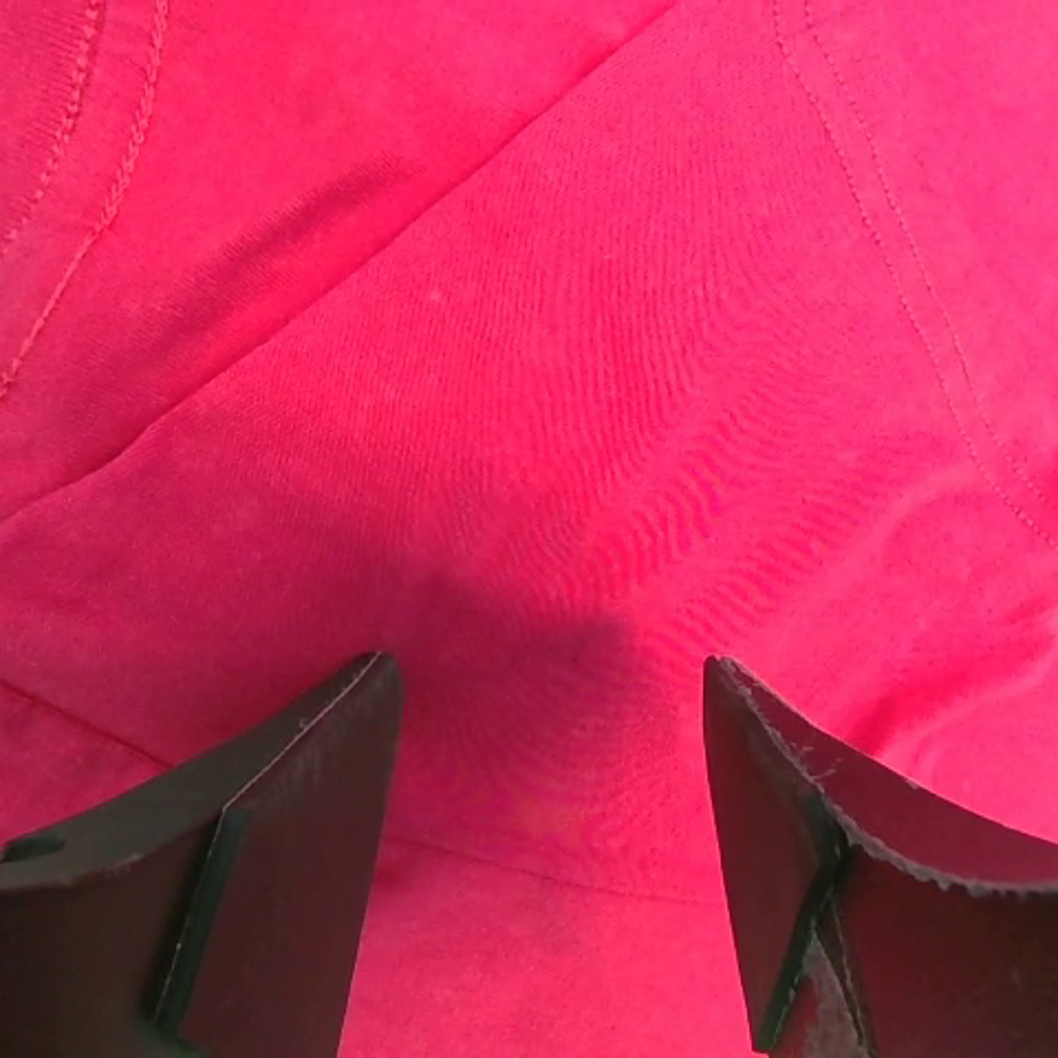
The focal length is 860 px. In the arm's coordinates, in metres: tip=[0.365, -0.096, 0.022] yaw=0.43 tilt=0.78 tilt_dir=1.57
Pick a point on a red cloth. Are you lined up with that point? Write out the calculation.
Red cloth: pixel (558, 351)
Spot straight below the gripper: (528, 663)
Offset right in the image ≈ 0.004 m
Offset up in the image ≈ 0.055 m
Image right, in the arm's axes = (cos(yaw), sin(yaw)) = (cos(0.43), sin(0.43)) = (0.909, 0.417)
Image up, in the arm's axes = (-sin(yaw), cos(yaw)) = (-0.417, 0.909)
Move = offset right · image right + offset up · image up = 0.004 · (0.909, 0.417) + 0.055 · (-0.417, 0.909) = (-0.019, 0.052) m
Goal = tip + move = (0.365, -0.096) + (-0.019, 0.052) = (0.346, -0.044) m
Length of the move = √((-0.019)² + 0.052²) = 0.055 m
Lined up (within 0.02 m)? 0.055 ≥ 0.02, so no
